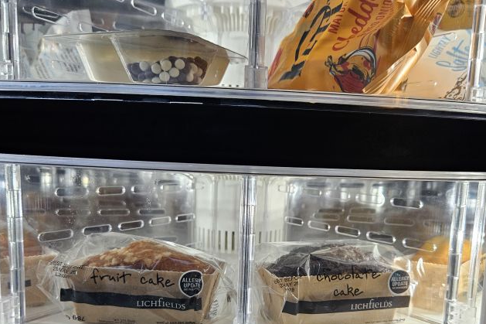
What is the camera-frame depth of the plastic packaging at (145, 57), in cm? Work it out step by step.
Edge pixels: (60, 49), (243, 57)
Real size across the line of sight: about 12.8 cm
Size in pixels = sqrt((243 - 60)^2 + (57 - 49)^2) = 183 px
Focal length: about 510 px
Distance = focal length * real size / size in pixels = 510 * 12.8 / 183 = 35.7 cm
